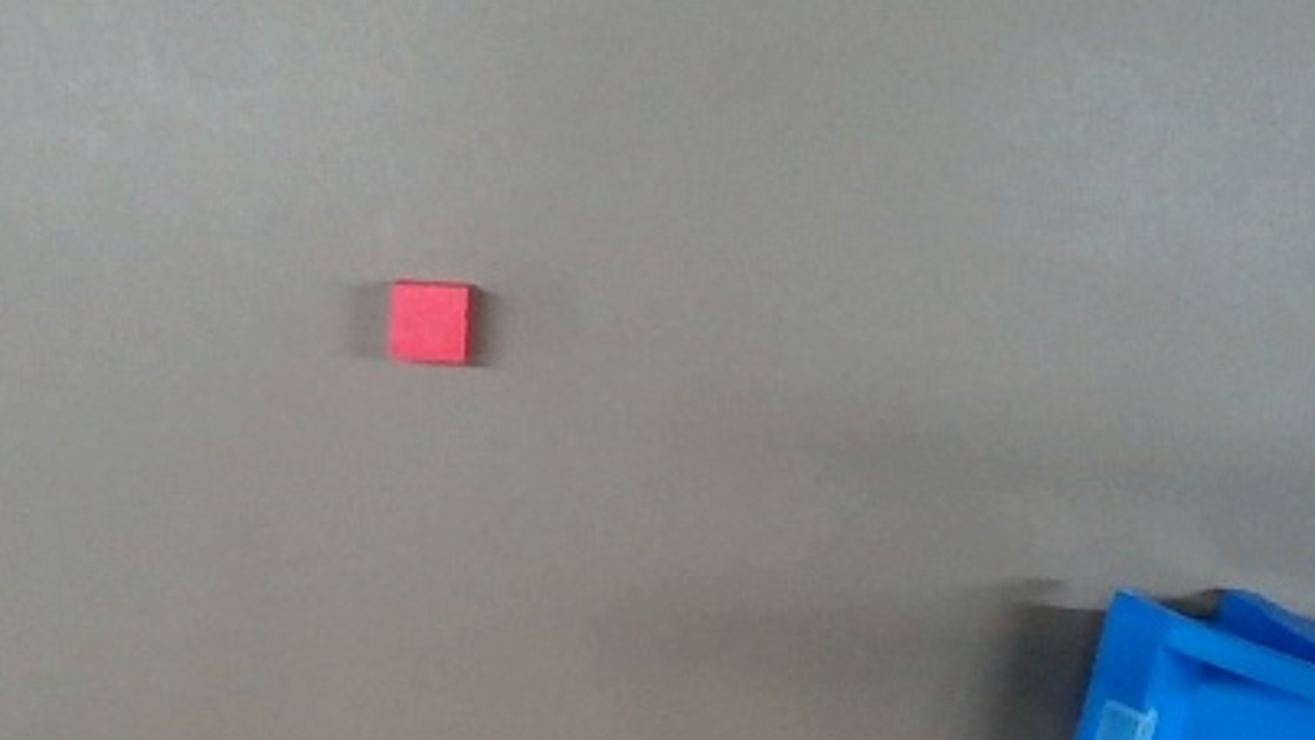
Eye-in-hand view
width across the red cube ... 3.7 centimetres
depth to the red cube ... 57.4 centimetres
